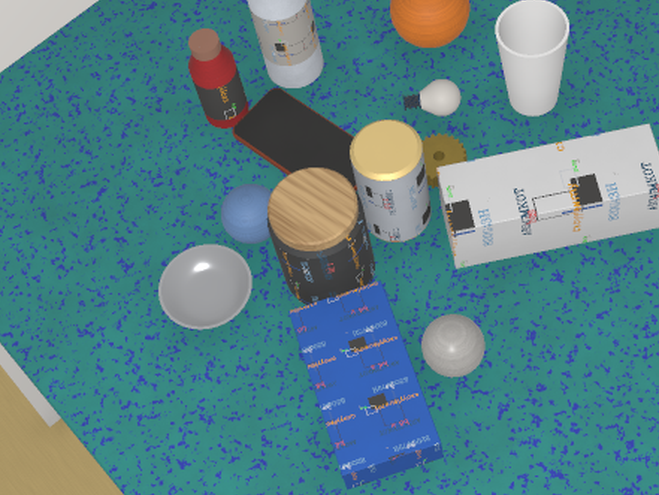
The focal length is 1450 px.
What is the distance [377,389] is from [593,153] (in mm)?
296

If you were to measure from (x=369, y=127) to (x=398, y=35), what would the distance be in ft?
0.761

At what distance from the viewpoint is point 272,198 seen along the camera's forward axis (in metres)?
1.295

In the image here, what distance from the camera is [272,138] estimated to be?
147.0cm

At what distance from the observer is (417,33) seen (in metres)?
1.463

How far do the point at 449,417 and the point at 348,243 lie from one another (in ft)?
0.600

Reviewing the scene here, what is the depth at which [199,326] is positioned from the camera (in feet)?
4.461

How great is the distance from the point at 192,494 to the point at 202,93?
402 millimetres

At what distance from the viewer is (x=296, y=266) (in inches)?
51.43

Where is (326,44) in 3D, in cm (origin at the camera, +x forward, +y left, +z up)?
(152.9, 0.3, 21.5)

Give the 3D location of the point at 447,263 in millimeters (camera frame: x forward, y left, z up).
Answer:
(1384, -112, -16)

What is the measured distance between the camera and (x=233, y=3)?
1572 mm

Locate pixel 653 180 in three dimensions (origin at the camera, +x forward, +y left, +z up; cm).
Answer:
(131.5, -29.3, 6.1)

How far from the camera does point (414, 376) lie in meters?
1.291

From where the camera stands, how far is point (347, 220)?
1273mm

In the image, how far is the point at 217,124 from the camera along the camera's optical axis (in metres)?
1.491
